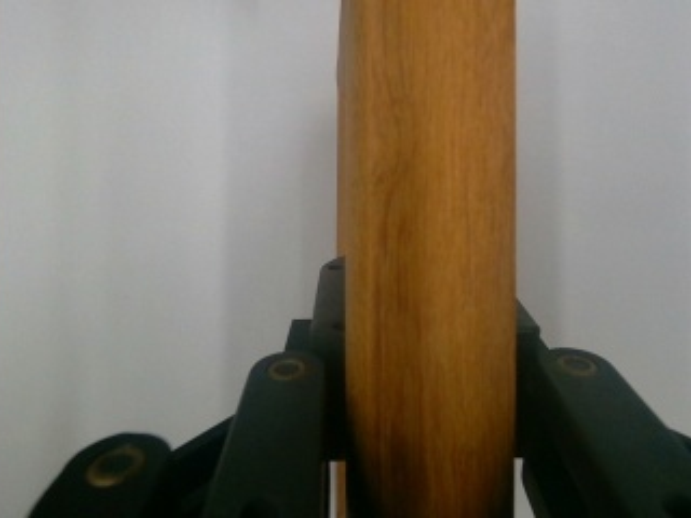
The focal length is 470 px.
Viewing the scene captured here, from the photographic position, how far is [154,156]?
0.673 feet

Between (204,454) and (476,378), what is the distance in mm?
40

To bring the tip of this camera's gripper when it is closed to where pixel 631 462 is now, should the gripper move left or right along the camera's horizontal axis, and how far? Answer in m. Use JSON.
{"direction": "right", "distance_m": 0.020}

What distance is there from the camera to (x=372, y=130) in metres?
0.066

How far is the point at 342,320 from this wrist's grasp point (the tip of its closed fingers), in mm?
29

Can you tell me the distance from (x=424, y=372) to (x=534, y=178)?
6.00 inches

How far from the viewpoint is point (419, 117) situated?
64 mm

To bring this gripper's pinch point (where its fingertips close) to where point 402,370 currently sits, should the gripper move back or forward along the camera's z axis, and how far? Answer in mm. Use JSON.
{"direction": "back", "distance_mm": 47}

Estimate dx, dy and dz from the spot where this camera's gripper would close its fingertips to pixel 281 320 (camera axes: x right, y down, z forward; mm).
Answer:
(-40, 20, 89)

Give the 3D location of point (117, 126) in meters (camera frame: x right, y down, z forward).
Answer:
(-0.099, -0.058, 0.206)

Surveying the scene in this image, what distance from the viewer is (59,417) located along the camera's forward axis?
207 mm

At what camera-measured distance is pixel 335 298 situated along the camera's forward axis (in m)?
0.094

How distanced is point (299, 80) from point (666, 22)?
154mm

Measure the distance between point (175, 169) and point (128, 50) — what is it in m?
0.056

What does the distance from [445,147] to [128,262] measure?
17.9cm

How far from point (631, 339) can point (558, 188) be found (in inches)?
2.73

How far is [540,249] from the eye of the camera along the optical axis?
0.629 feet

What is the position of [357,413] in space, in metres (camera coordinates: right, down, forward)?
(0.002, 0.023, 0.070)

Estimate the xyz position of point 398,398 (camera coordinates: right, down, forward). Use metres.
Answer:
(0.007, 0.020, 0.066)

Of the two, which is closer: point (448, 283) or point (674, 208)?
point (448, 283)

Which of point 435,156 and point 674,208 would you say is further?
point 674,208

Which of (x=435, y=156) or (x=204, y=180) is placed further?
(x=204, y=180)

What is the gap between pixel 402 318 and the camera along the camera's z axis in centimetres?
6.5

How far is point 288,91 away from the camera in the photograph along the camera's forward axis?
0.657ft

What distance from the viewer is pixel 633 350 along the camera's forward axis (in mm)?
188
